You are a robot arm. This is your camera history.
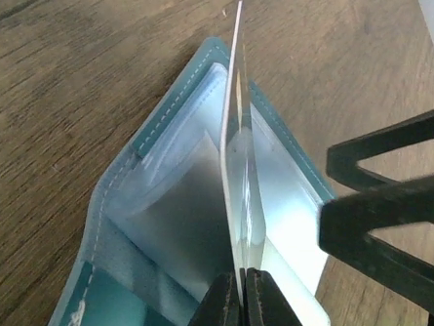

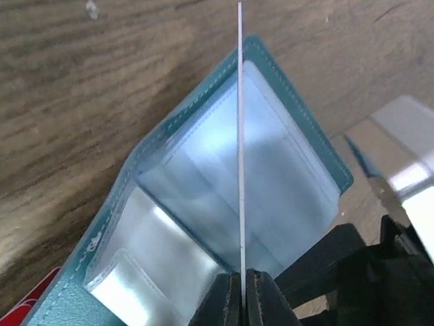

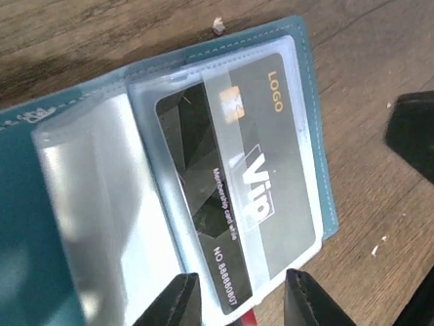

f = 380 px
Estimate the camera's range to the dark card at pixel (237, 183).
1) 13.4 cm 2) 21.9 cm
1
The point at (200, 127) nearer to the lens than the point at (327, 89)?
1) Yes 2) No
1
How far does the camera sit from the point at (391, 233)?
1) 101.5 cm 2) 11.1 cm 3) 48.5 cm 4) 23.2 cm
4
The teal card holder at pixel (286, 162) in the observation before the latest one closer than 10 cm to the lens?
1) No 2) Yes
1
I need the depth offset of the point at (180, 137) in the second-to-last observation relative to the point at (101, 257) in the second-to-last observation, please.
2.5 cm
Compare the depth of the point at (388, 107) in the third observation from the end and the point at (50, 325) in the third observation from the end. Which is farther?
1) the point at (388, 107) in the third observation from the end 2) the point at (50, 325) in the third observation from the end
1
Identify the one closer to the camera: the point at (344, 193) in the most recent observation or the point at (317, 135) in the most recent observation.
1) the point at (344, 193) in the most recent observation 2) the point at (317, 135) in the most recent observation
2
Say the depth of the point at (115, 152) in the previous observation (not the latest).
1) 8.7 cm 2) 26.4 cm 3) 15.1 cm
3
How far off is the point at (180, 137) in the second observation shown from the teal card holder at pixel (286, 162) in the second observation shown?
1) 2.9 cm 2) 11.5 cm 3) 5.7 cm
3
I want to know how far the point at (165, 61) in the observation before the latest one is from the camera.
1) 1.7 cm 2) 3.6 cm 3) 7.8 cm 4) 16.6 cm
4
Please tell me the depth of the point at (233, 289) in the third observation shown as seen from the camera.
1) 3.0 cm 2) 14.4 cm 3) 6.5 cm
2
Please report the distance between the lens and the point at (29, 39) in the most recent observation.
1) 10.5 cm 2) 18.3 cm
1
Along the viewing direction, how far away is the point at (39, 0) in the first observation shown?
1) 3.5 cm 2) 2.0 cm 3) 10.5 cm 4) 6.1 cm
3
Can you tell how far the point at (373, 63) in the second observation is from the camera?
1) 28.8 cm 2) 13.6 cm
1
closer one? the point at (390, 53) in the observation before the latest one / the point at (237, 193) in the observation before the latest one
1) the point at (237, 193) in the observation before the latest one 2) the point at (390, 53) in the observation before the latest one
1
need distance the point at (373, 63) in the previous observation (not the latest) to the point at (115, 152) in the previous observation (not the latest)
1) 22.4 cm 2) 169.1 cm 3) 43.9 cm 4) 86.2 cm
1
